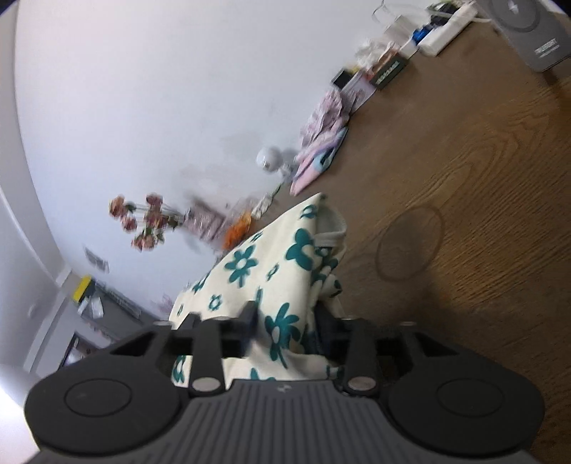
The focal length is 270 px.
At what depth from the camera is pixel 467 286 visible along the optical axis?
0.140 m

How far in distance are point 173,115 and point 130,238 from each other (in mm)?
1118

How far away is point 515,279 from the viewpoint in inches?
4.29

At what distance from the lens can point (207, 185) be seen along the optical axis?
104.8 centimetres

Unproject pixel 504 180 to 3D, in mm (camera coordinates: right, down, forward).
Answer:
(159, -47, 143)

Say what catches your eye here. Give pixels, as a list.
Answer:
- cloth (264, 271)

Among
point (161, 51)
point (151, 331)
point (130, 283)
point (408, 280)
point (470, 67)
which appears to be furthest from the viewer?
point (130, 283)

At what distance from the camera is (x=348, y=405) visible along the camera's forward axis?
1.99 inches

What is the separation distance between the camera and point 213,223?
111.1cm

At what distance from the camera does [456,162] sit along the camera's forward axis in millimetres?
199

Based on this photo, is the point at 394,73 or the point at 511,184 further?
the point at 394,73

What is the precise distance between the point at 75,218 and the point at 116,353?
2.277 metres

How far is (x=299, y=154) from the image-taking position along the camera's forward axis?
632mm

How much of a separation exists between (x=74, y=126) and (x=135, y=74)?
0.584 m

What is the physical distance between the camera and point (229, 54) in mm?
613

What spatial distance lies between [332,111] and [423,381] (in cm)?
64.5

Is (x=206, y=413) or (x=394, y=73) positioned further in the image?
(x=394, y=73)

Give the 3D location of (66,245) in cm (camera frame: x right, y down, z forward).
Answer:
(-236.7, 0.5, 213.3)
